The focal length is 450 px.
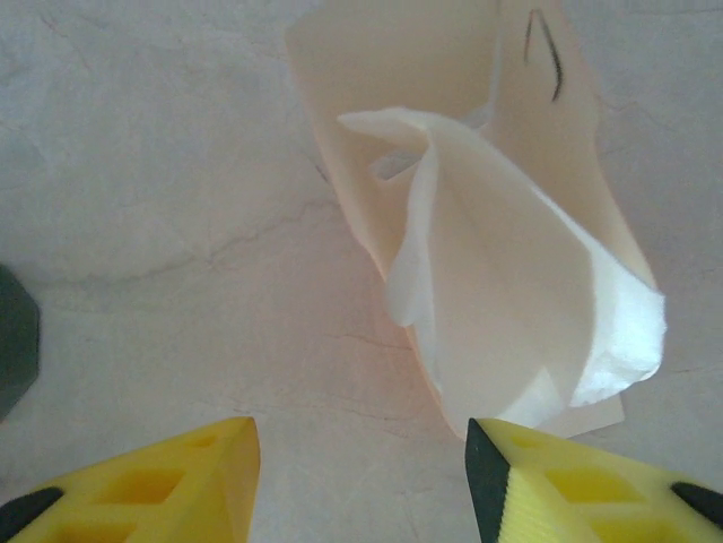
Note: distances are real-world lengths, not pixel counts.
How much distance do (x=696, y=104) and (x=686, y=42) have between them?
0.025 m

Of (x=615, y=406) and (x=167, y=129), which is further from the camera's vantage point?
(x=167, y=129)

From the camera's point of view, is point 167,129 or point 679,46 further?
point 167,129

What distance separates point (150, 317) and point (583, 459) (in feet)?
0.667

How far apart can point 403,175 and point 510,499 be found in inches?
5.73

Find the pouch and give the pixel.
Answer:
[338, 102]

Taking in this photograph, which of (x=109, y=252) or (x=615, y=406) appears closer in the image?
(x=615, y=406)

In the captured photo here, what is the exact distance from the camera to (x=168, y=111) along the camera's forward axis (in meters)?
0.225

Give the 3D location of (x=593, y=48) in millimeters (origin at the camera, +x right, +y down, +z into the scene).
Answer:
(97, -92, 180)

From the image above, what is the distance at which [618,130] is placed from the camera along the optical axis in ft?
0.576

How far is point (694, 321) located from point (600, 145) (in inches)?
3.00

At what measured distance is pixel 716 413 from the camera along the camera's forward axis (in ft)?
0.530

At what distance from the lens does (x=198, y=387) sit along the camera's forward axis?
21.1 centimetres

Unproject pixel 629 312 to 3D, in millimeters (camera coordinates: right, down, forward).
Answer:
(64, 9, 103)

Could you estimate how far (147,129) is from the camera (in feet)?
0.745

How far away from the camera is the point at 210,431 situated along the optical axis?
0.270 ft

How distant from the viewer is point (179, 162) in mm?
221

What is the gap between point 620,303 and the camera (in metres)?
0.101
